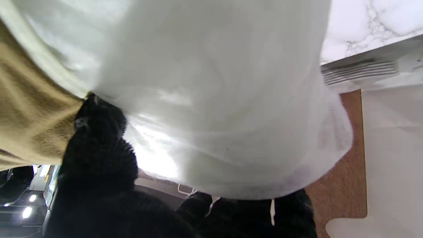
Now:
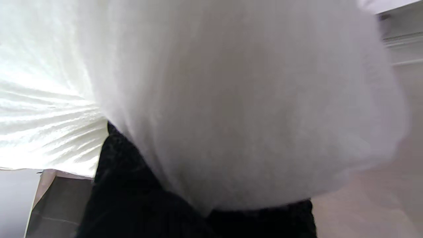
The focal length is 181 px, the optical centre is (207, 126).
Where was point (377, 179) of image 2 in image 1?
out of view
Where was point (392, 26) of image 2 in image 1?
out of view
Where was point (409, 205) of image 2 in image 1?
out of view
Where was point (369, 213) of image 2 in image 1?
out of view
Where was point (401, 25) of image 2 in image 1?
out of view
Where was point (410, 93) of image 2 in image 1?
out of view
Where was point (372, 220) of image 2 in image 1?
out of view
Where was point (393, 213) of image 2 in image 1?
out of view
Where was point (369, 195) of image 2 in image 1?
out of view
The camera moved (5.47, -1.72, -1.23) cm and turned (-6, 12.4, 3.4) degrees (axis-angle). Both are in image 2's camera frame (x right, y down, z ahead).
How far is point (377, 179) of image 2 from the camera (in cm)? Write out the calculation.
Same point in image 1: out of view, so can't triangulate
Depth by eye ≈ 28.8 cm
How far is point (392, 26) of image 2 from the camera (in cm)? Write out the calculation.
Same point in image 1: out of view, so can't triangulate
Depth by eye ≈ 32.2 cm
